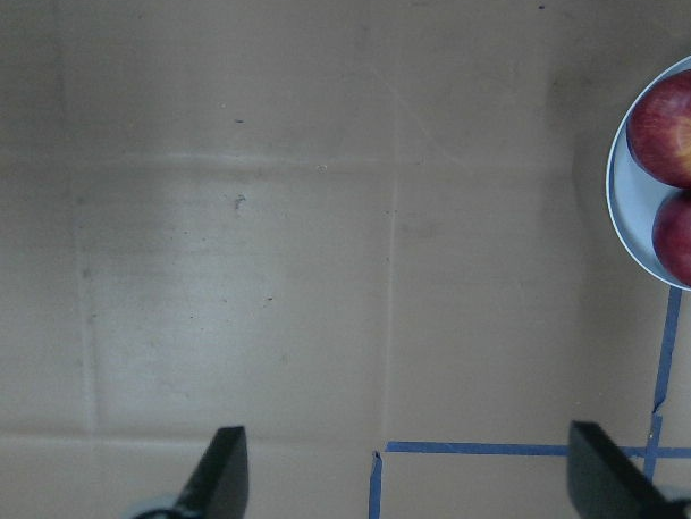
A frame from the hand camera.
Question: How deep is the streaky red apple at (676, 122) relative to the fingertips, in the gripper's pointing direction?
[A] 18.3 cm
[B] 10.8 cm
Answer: [A]

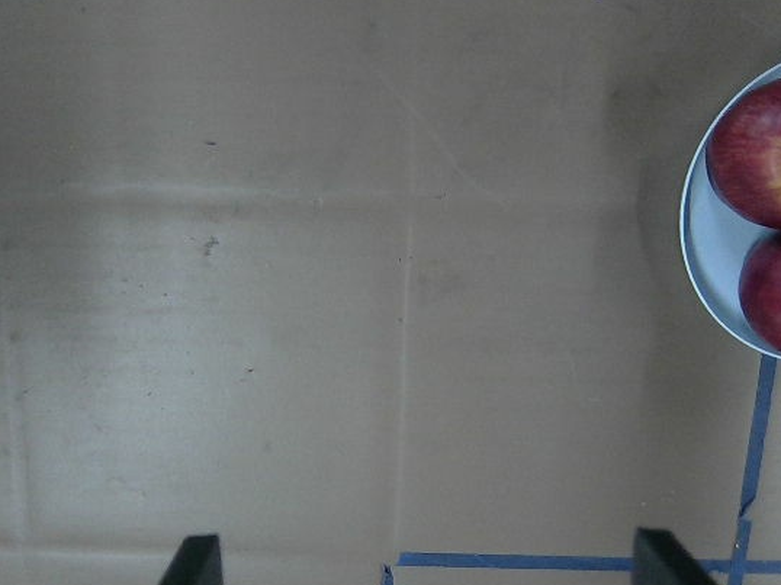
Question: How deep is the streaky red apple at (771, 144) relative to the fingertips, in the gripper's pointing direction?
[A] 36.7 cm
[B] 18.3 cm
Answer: [B]

